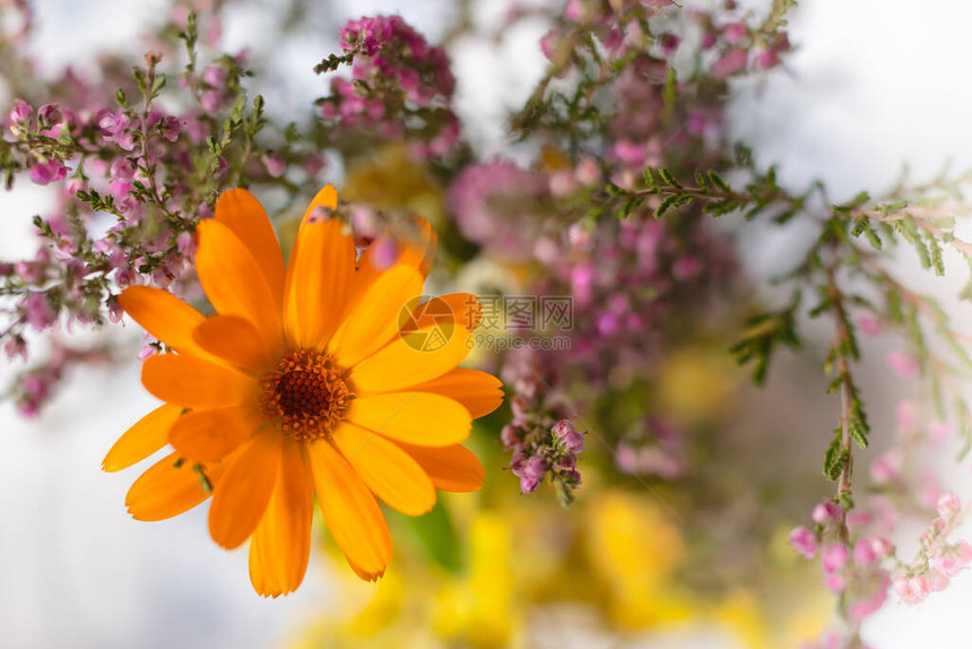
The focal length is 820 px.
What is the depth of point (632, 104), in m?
0.149
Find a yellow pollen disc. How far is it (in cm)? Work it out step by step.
Location: (306, 395)
Opposite edges: (303, 349), (307, 441)
Apparent span = sqrt((307 - 303)**2 + (441 - 349)**2) = 92 px
Actual span ~ 1.4 cm
Depth = focal length * actual span / apparent span = 820 * 1.4 / 92 = 12.5 cm
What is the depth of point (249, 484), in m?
0.115
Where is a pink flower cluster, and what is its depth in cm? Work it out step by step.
Location: (540, 432)
Opposite edges: (520, 355), (564, 501)
Apparent span = sqrt((564 - 520)**2 + (501 - 355)**2) = 152 px
Actual span ~ 2.2 cm
Depth = focal length * actual span / apparent span = 820 * 2.2 / 152 = 11.9 cm
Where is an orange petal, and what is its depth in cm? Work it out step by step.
Location: (285, 528)
Opposite edges: (271, 596), (300, 444)
Apparent span = sqrt((300 - 271)**2 + (596 - 444)**2) = 155 px
Actual span ~ 2.2 cm
Depth = focal length * actual span / apparent span = 820 * 2.2 / 155 = 11.6 cm
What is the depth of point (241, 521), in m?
0.112
